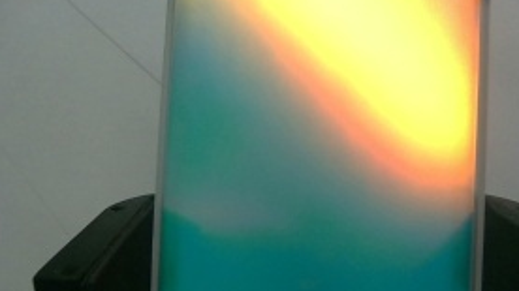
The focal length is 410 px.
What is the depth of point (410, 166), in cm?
8.0
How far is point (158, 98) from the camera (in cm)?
23.7
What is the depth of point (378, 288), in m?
0.081
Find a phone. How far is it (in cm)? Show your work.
Pixel: (318, 213)
Edges: (160, 175), (480, 186)
Size in pixels = √((480 - 160)² + (186 - 175)²) = 320 px
Actual size ≈ 6.4 cm
Distance = focal length · actual size / size in pixels = 410 · 6.4 / 320 = 8.2 cm
